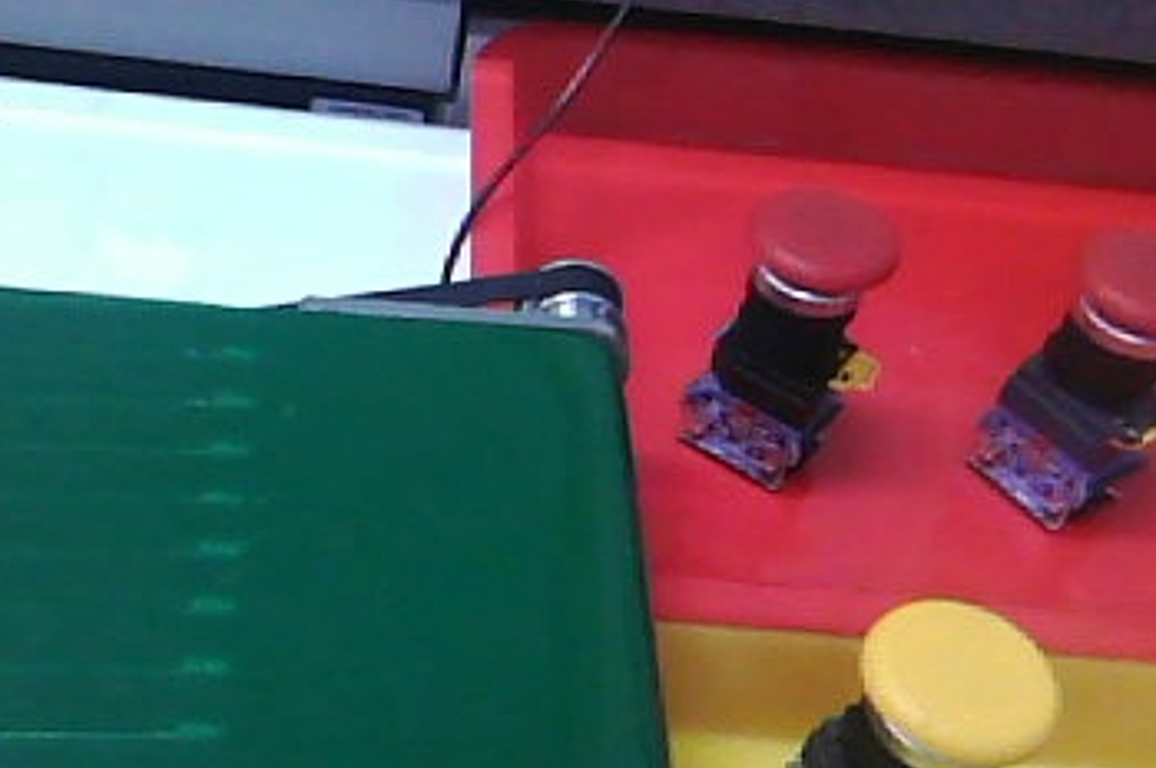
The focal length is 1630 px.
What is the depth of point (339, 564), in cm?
33.3
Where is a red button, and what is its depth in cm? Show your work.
Location: (826, 246)
Edges: (756, 243), (895, 243)
Size in the image = 895 - 756 = 139 px
Real size ~ 3.4 cm
Depth = focal length * real size / size in the image = 1630 * 3.4 / 139 = 39.9 cm
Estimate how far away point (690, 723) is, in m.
0.393
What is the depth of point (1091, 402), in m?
0.423
